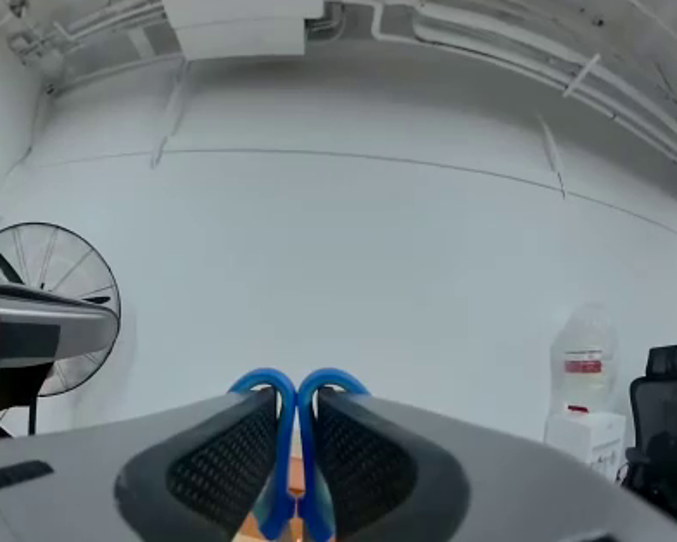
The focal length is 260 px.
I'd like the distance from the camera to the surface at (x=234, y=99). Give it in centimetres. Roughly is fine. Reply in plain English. Relative to the camera, the surface at (x=234, y=99) sits at a depth of 139 centimeters.
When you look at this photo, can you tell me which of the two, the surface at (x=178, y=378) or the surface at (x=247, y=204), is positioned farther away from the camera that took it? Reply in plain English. In terms of distance to the camera, between the surface at (x=178, y=378) and the surface at (x=247, y=204) the larger belongs to the surface at (x=247, y=204).
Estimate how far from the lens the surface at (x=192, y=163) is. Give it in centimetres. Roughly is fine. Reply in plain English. The z-distance from the camera to the surface at (x=192, y=163) is 122 centimeters.
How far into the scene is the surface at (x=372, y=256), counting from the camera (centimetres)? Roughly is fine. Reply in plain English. The camera depth at the surface at (x=372, y=256) is 115 centimeters.
